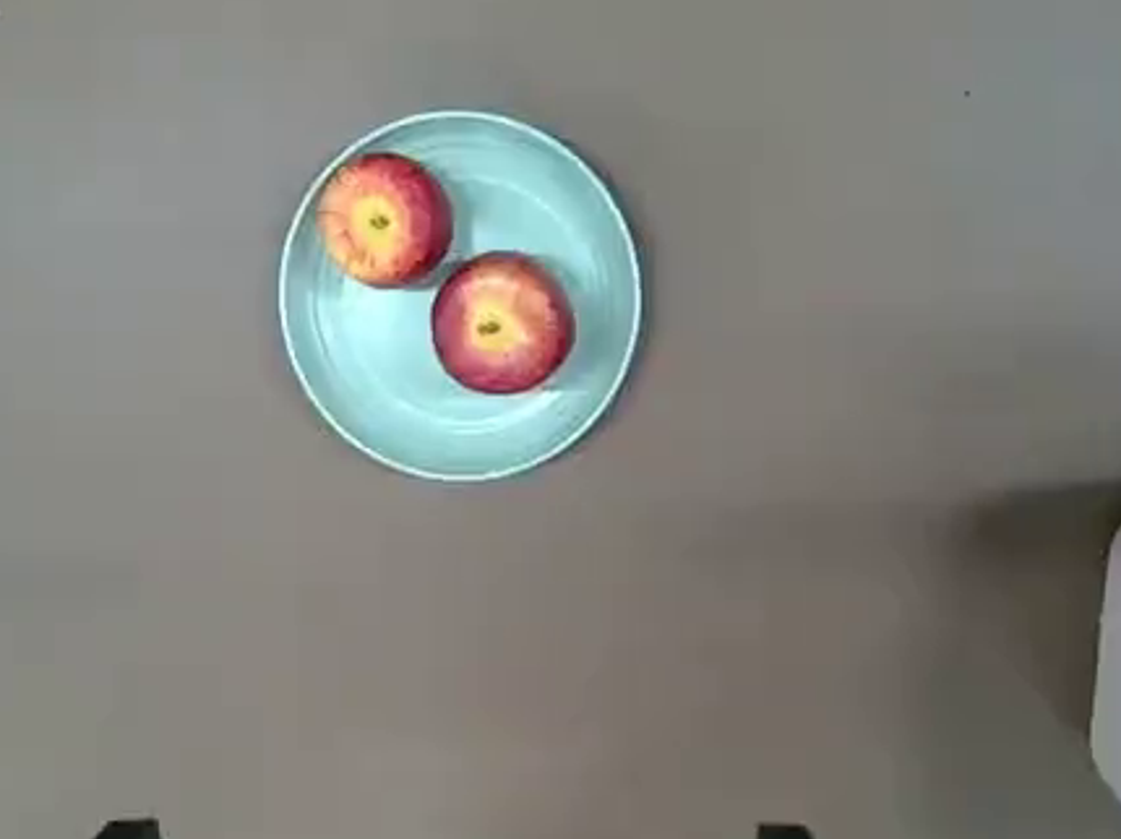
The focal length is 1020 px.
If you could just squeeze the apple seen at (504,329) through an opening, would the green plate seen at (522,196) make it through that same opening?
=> No
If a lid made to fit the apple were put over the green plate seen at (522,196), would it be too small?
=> Yes
